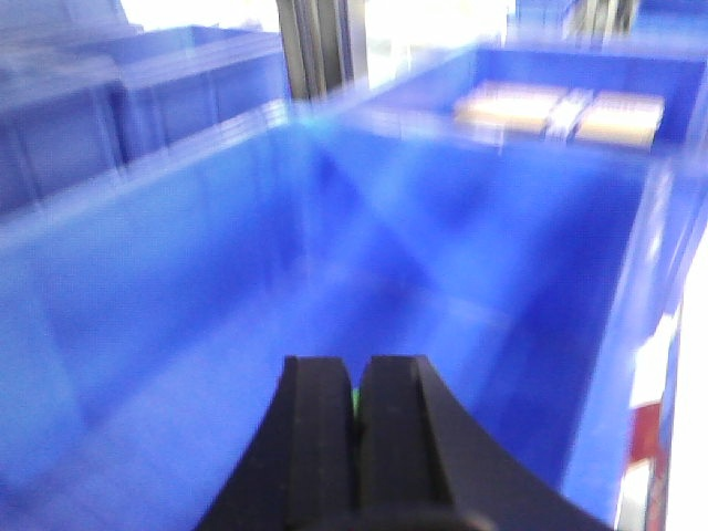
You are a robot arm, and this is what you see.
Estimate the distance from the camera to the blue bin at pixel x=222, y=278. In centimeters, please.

45.9

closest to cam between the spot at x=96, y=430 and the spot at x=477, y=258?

spot at x=96, y=430

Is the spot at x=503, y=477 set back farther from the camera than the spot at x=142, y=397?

No

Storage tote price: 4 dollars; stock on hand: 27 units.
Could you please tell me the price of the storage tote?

4 dollars

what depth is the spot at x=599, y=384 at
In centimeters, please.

21.3

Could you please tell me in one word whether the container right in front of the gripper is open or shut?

Open

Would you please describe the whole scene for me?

A dark gripper reaches into a large blue bin with smooth sides, and a small bit of green shows between its fingers. More blue containers stand in the blurry background, one of them with pale tan items in it. The right side of the view is very bright.

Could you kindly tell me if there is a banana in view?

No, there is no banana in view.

